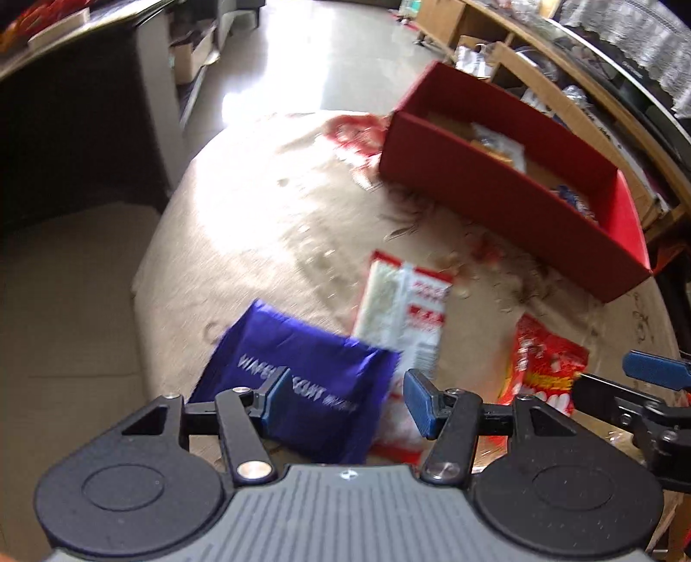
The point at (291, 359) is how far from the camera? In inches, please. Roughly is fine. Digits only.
7
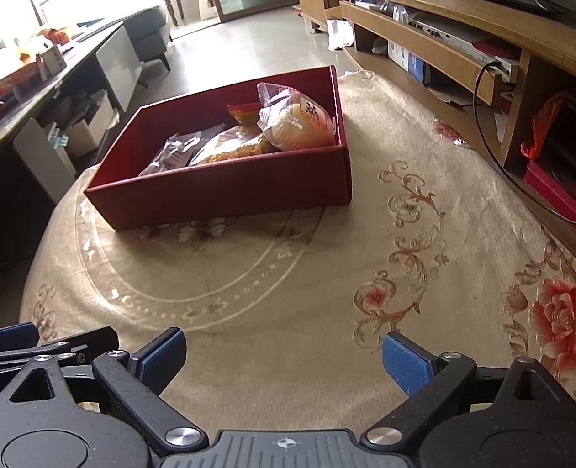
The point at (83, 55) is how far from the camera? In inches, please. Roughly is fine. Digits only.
33
